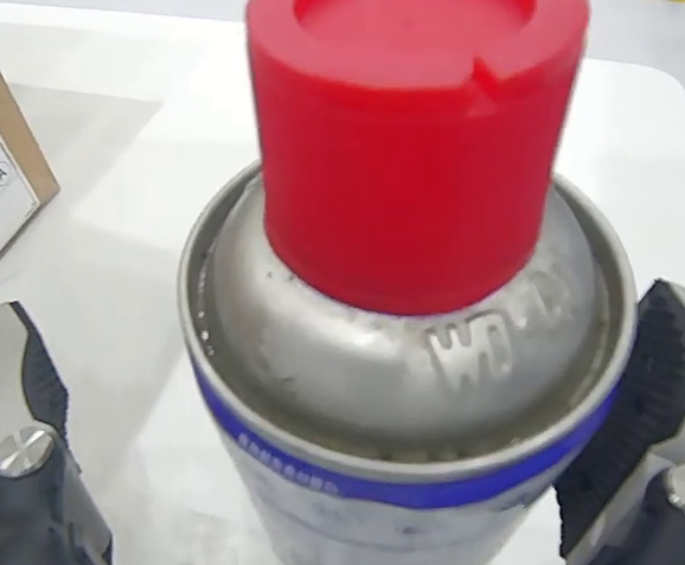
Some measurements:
From the camera's point of view, is the spot at (12, 190) or the spot at (242, 367) farther away?
The spot at (12, 190).
Check whether the spot at (294, 359) lies at a greater depth than the spot at (143, 543). Write 1 for yes and 0 for no.
0
Would you say the spot at (454, 345) lies more than 0.2 metres from where the camera is? Write 1 for yes and 0 for no.
0
Next: the spot at (76, 364) or the spot at (319, 515), which is closer to the camera?
The spot at (319, 515).
How much is the distance from the spot at (319, 515) to the spot at (12, 190)?
0.291 metres.
how far away is the spot at (143, 543) from the spot at (76, 364)
0.090 metres.
What's the as-the-crow-flies distance from the spot at (294, 359) to the spot at (242, 367)?
0.008 metres.
